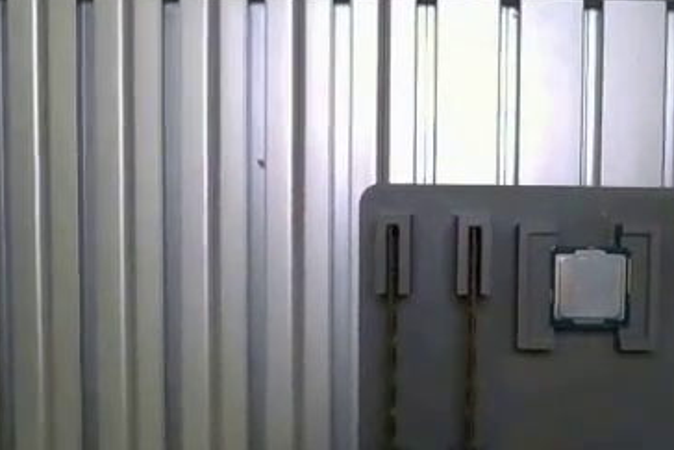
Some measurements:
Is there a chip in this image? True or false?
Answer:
true
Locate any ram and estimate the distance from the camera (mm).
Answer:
471,387, 339 millimetres
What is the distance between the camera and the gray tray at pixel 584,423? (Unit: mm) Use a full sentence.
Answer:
From where the picture was taken, the gray tray at pixel 584,423 is about 345 millimetres away.
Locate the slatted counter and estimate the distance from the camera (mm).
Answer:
123,295, 346 millimetres
